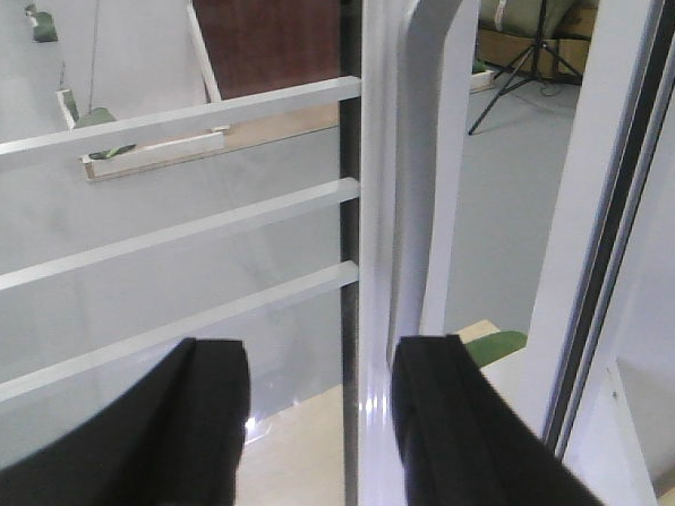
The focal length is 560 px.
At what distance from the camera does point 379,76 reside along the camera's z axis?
1.044 feet

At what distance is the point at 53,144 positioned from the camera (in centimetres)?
28.2

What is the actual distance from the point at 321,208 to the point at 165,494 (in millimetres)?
290

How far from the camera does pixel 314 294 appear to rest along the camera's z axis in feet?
1.23

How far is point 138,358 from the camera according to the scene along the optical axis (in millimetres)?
319

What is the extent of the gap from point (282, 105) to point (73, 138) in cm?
11.9

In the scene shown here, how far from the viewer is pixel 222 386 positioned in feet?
0.32

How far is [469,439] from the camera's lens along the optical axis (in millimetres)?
84

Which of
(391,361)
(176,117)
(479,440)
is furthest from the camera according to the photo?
(391,361)

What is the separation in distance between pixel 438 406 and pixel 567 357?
23.46 inches

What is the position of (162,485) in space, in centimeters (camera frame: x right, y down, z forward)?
(-2.4, 3.2, 7.9)

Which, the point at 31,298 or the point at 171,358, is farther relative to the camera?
the point at 31,298

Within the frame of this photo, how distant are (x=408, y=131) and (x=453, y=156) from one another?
0.06 metres

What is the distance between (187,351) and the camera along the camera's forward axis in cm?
10.6

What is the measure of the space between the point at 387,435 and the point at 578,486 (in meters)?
0.42

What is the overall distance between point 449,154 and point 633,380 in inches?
20.17

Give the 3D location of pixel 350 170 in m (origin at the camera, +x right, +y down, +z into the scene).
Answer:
(0.008, -0.051, 0.347)

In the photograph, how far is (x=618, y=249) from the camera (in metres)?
0.53

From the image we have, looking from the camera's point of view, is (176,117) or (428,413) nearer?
(428,413)

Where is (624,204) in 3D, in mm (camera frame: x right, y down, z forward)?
(258, -44, 512)

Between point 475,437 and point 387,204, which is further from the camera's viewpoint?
point 387,204

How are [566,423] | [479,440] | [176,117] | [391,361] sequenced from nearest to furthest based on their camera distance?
[479,440]
[176,117]
[391,361]
[566,423]

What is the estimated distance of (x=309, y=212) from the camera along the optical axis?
0.36 meters
